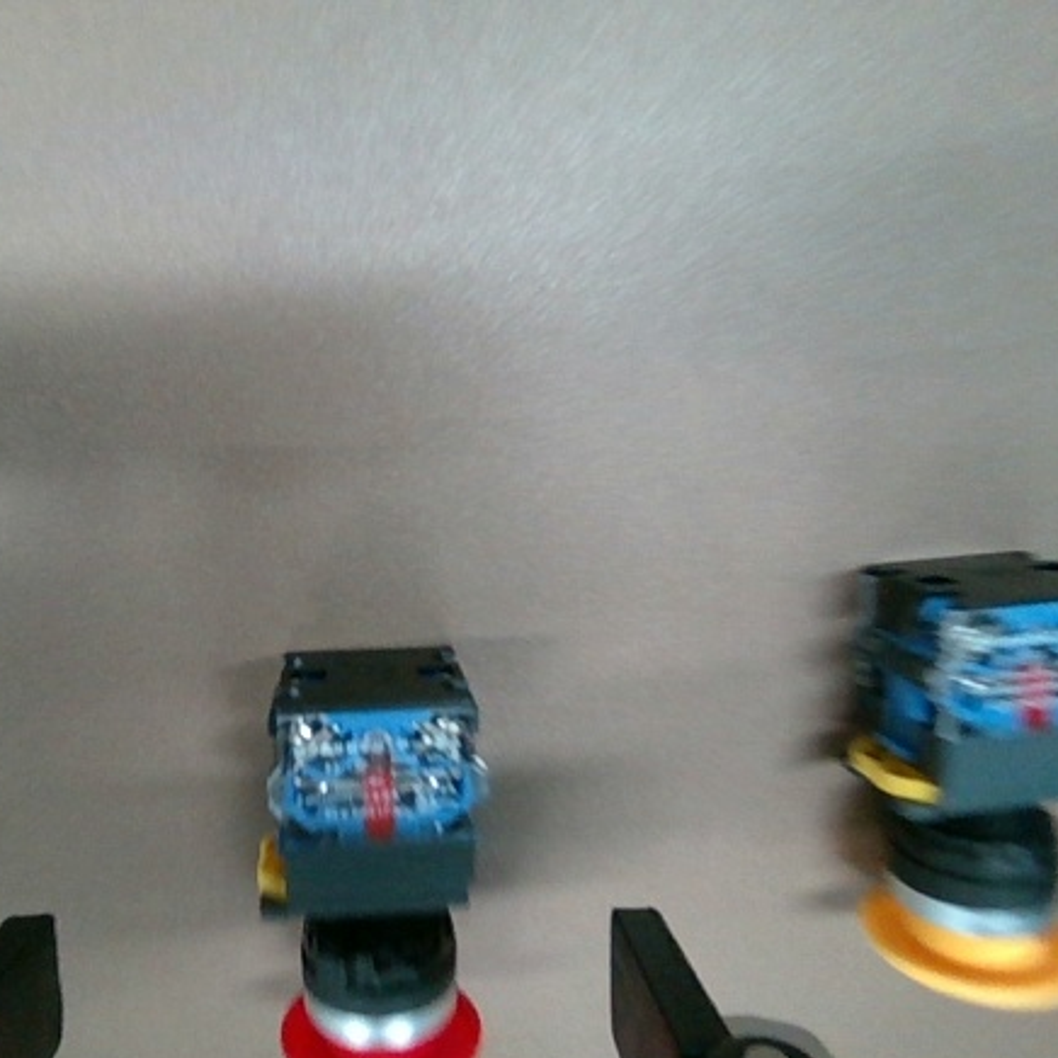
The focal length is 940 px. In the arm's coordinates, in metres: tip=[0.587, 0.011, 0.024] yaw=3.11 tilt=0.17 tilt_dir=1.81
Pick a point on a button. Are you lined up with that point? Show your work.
Button: pixel (379, 838)
Spot straight below the gripper: (334, 925)
Offset right in the picture ≈ 0.008 m
Offset up in the picture ≈ 0.019 m
Picture right, in the arm's axes = (cos(yaw), sin(yaw)) = (cos(3.11), sin(3.11)) = (-1.000, 0.032)
Picture up, in the arm's axes = (-sin(yaw), cos(yaw)) = (-0.032, -1.000)
Move = offset right * picture right + offset up * picture up = 0.008 * (-1.000, 0.032) + 0.019 * (-0.032, -1.000) = (-0.009, -0.019) m
Goal = tip + move = (0.587, 0.011) + (-0.009, -0.019) = (0.578, -0.008) m
Distance to move = sqrt((-0.009)^2 + (-0.019)^2) = 0.021 m
Lined up (within 0.02 m)? 0.021 >= 0.02, so no
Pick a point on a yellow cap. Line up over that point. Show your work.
Yellow cap: pixel (983, 962)
Spot straight below the gripper: (334, 925)
Offset right in the picture ≈ 0.119 m
Offset up in the picture ≈ -0.012 m
Picture right, in the arm's axes = (cos(yaw), sin(yaw)) = (cos(3.11), sin(3.11)) = (-1.000, 0.032)
Picture up, in the arm's axes = (-sin(yaw), cos(yaw)) = (-0.032, -1.000)
Move = offset right * picture right + offset up * picture up = 0.119 * (-1.000, 0.032) + (-0.012) * (-0.032, -1.000) = (-0.119, 0.016) m
Goal = tip + move = (0.587, 0.011) + (-0.119, 0.016) = (0.468, 0.027) m
Distance to move = sqrt((-0.119)^2 + 0.016^2) = 0.120 m
Lined up to begin with (within 0.02 m)? 0.120 >= 0.02, so no
